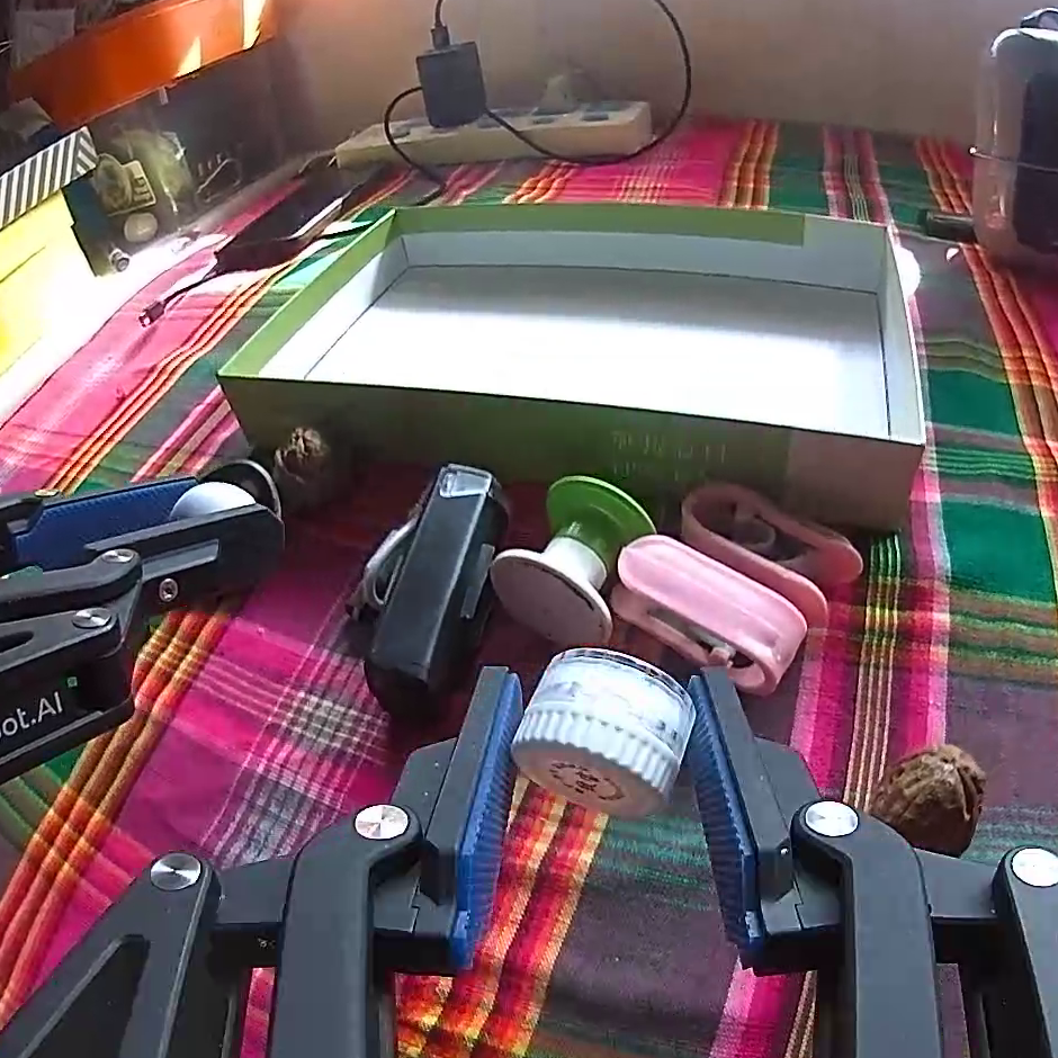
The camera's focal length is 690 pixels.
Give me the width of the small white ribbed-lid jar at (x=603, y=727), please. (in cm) 2.5 centimetres
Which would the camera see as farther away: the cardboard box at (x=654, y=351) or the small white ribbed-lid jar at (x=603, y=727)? the cardboard box
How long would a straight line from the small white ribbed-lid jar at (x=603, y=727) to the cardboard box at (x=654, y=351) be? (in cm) 19.2 centimetres
